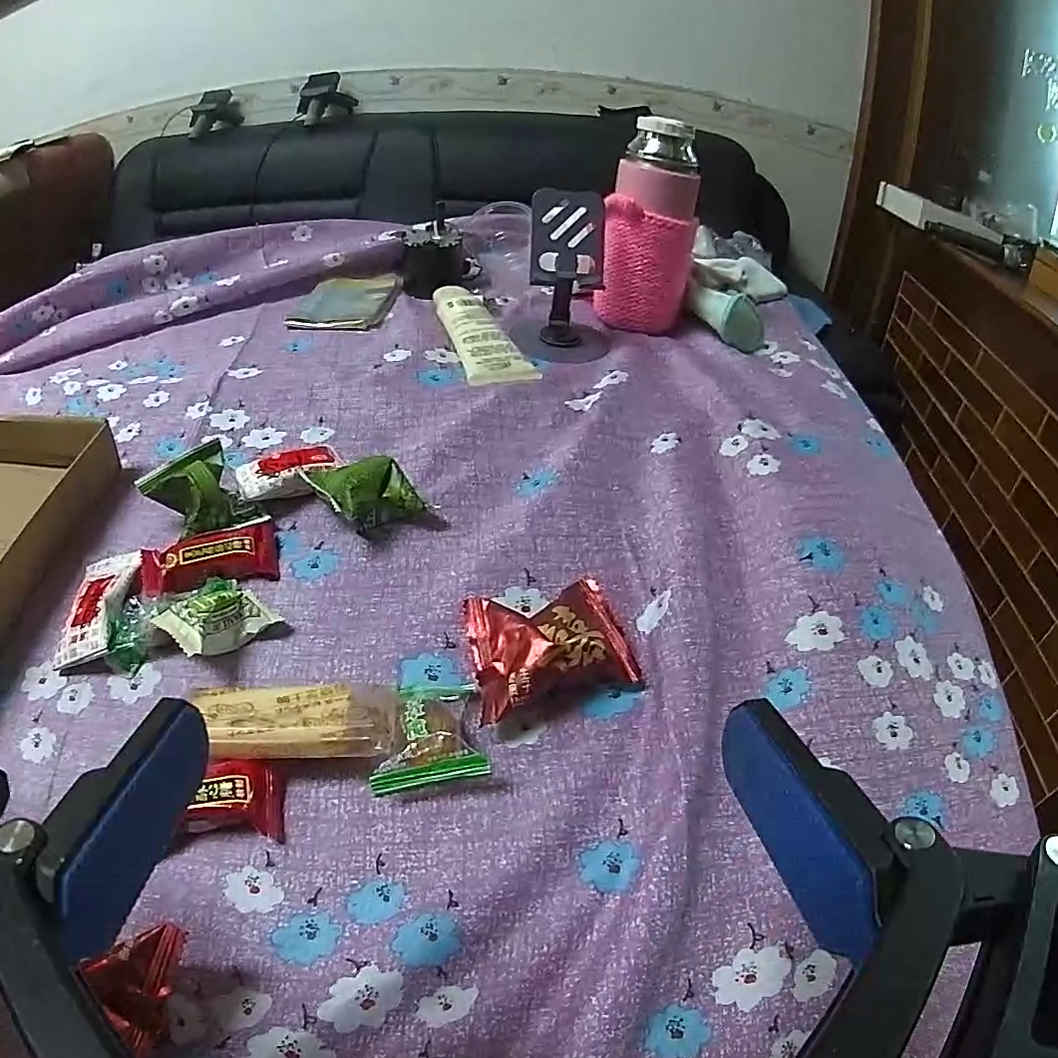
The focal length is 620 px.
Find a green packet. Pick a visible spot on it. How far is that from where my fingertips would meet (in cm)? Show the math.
Where the fingertips would meet: at (470, 693), depth ≈ 12.9 cm
Green packet: at (370, 491), depth ≈ 29.1 cm
Ahead = object depth - fingertip depth = 29.1 - 12.9 = 16.2 cm
Right of the fingertips ≈ -4.6 cm
Down from the fingertips ≈ -5.2 cm
Total distance = sqrt(ahead^2 + right^2 + down^2) = sqrt(16.2^2 + (-4.6)^2 + (-5.2)^2) = 17.6 cm
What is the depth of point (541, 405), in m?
0.388
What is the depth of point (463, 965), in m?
0.155
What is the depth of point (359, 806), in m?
0.200
